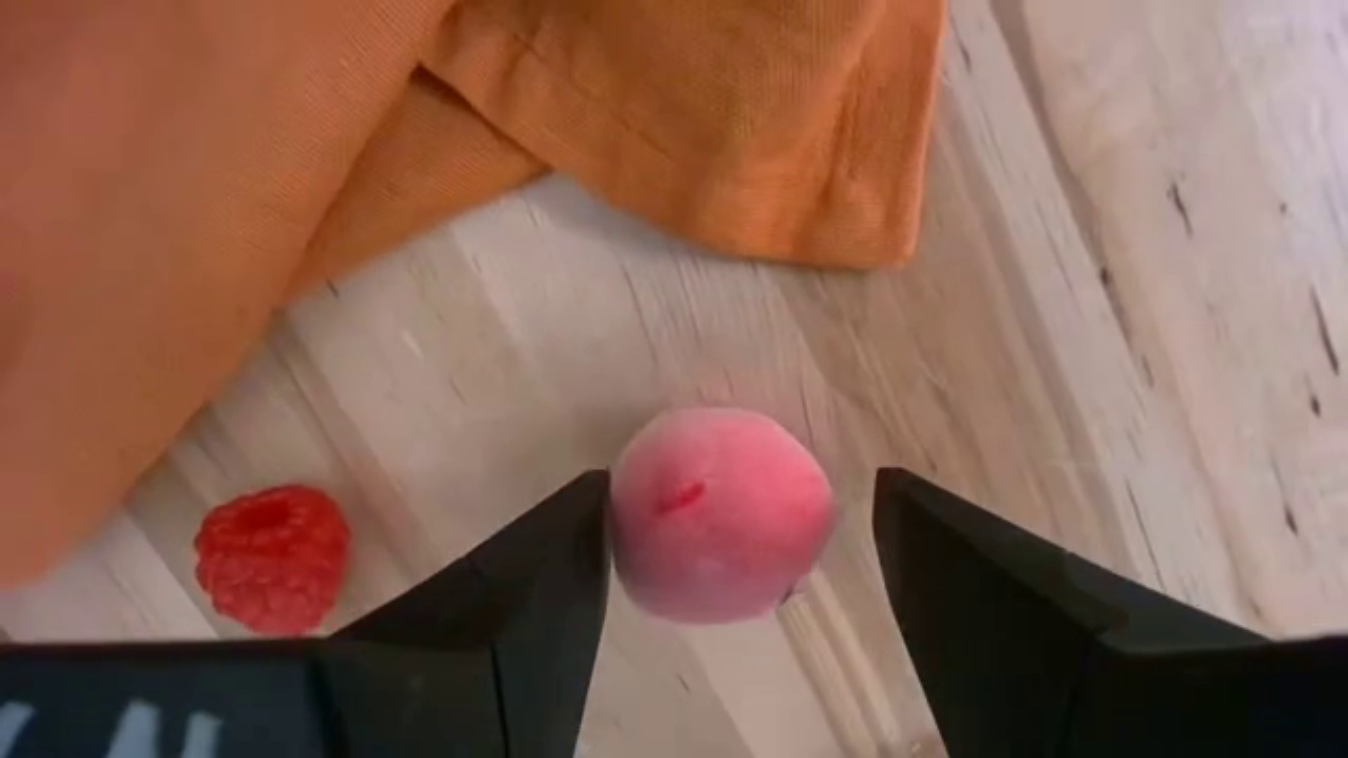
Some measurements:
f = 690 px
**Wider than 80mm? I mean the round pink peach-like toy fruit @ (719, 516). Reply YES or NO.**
NO.

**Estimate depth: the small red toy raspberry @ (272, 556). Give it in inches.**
About 4.4in from the camera.

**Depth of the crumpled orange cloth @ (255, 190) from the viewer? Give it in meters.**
Approximately 0.098m.

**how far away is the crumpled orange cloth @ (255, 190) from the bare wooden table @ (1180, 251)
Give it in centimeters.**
I get 13.7cm.

